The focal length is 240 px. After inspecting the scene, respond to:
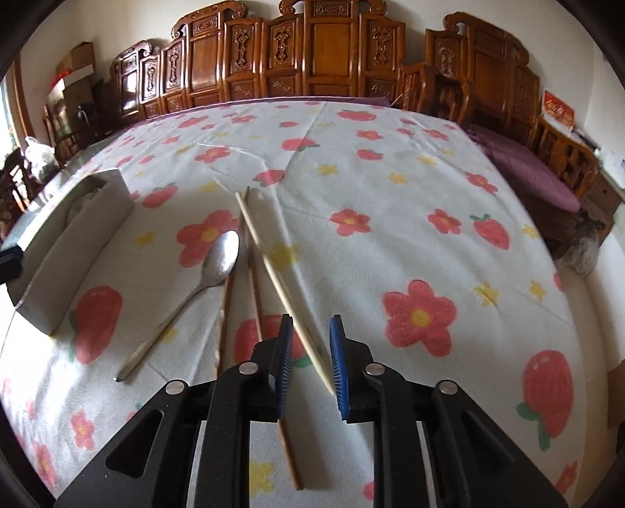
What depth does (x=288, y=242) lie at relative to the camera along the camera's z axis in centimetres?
19.0

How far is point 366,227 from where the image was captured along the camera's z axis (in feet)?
0.66

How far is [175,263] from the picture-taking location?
0.589 ft

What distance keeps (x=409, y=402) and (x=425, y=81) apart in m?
0.70

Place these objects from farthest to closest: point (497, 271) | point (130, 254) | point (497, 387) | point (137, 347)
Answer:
point (130, 254) → point (497, 271) → point (137, 347) → point (497, 387)

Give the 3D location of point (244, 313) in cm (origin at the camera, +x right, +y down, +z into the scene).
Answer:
(-4.4, 3.3, 15.2)

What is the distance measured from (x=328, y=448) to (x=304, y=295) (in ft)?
0.32

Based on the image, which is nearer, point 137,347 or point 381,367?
point 381,367

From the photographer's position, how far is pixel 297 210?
0.21 meters

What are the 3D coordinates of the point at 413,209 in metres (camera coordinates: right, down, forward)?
(0.100, -0.053, 0.216)

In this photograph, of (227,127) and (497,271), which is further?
(227,127)

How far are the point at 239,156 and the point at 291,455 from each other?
1.083 ft

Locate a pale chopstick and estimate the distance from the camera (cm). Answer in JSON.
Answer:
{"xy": [273, 269], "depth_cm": 17.2}

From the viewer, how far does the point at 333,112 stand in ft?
1.38

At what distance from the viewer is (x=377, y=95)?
0.91 m

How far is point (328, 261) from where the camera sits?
178 millimetres

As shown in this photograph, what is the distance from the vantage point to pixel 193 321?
147 mm

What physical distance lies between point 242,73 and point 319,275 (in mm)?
1318
